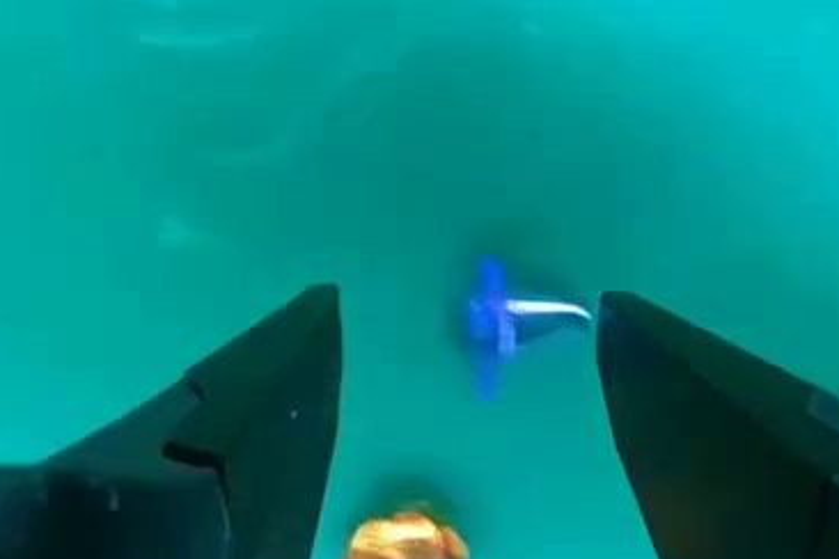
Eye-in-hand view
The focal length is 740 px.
Input: Tell me the horizontal and vertical moves to align the end effector with the tiny blue-purple trinket at (491, 324). Answer in a sentence.
Output: Shift 0.4 cm right and 1.1 cm down.
Input: What's the approach-axis offset to the tiny blue-purple trinket at (491, 324) from the fingertips? Tell me briefly.
Output: About 1.7 cm, forward only.
